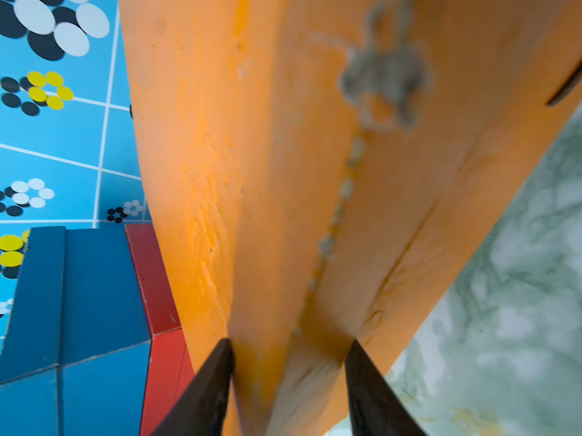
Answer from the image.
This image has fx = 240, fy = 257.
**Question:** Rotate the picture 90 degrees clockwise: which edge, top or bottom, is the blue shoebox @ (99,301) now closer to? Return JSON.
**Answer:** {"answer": "top"}

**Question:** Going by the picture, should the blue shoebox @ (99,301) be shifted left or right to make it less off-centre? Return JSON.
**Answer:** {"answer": "right"}

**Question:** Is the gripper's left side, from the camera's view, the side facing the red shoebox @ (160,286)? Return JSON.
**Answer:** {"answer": "yes"}

